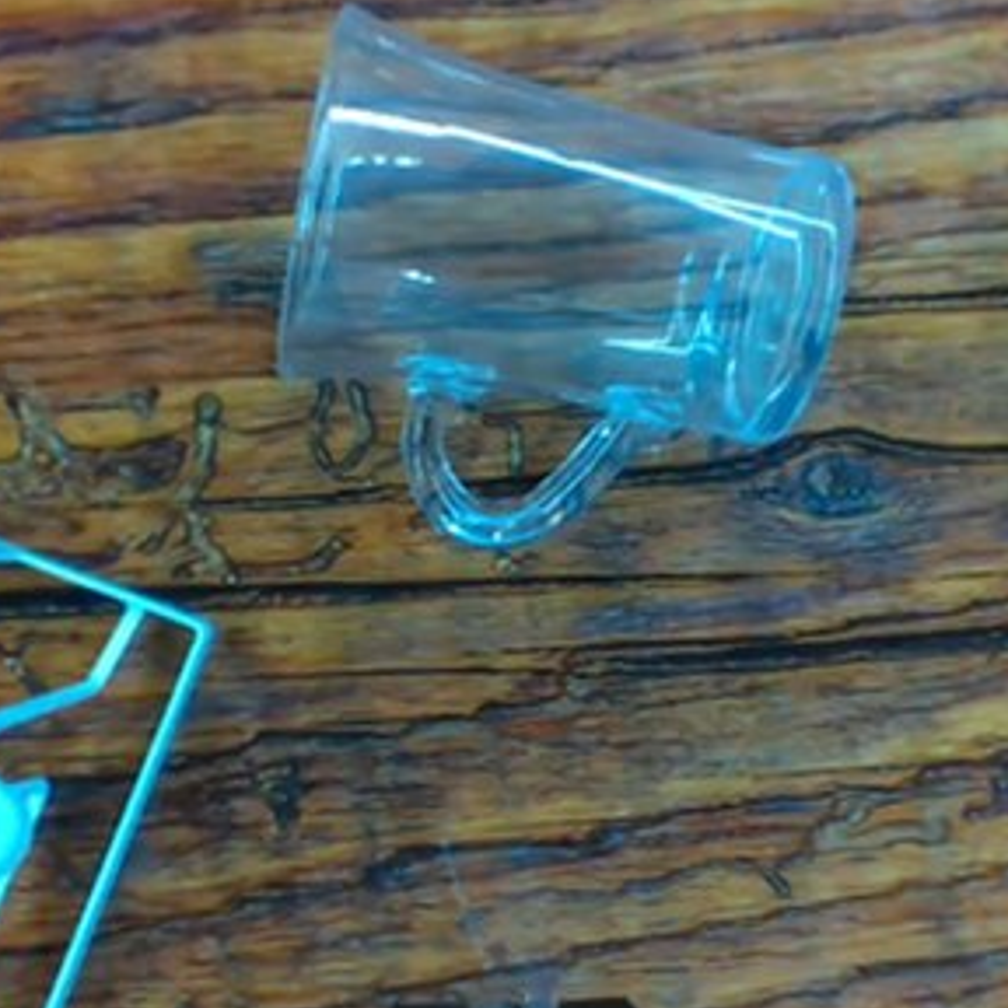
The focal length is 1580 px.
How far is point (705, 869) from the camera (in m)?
0.449
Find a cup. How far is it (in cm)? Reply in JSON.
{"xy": [561, 250], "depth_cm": 39.7}
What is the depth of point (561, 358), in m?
0.414
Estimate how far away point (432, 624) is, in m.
0.444
